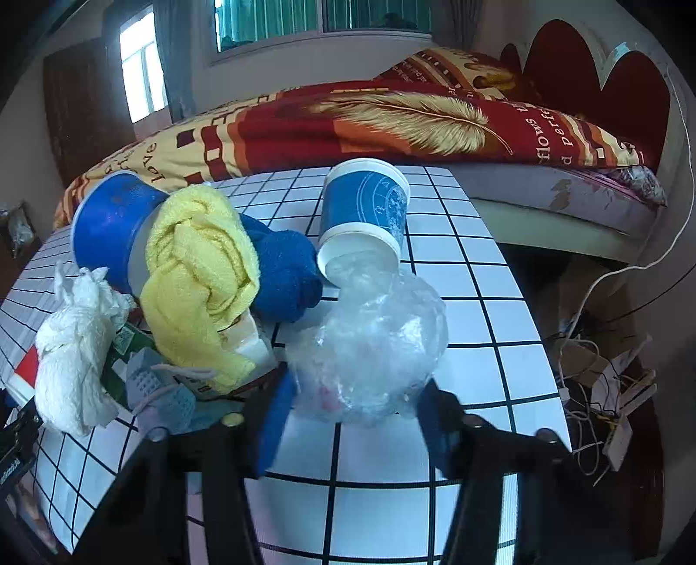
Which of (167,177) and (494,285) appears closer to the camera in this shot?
(494,285)

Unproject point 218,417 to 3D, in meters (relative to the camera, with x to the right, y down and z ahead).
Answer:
(-0.074, 0.066, 0.125)

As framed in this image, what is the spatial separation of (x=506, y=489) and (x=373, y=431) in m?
0.08

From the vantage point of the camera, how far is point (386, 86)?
1.914 feet

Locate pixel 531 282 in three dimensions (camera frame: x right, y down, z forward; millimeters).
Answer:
(643, -62, 789)

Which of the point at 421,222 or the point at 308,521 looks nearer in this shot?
the point at 308,521

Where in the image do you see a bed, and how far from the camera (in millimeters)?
(392,117), 347 millimeters

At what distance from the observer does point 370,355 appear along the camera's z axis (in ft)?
0.33

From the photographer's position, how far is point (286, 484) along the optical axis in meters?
0.10

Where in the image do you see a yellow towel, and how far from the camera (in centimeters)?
[200, 278], 10.9 centimeters

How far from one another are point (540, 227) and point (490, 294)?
1.486 feet

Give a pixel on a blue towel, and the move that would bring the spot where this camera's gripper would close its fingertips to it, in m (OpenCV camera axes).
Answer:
[283, 274], offset (-0.038, -0.050, 0.014)

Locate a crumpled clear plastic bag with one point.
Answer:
(374, 343)

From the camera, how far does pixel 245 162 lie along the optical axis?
38.5cm

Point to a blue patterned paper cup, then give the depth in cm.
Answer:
(366, 209), 15.8 cm

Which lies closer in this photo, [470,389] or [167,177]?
[470,389]

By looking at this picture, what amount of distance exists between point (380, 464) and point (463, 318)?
10.3cm

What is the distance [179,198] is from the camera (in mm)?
115

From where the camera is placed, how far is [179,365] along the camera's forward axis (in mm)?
96

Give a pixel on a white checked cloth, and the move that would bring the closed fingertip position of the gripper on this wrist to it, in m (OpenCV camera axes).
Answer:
[479,304], offset (0.087, -0.033, 0.040)

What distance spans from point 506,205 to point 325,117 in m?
0.37

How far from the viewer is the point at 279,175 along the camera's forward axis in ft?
1.20

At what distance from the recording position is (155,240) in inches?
4.40
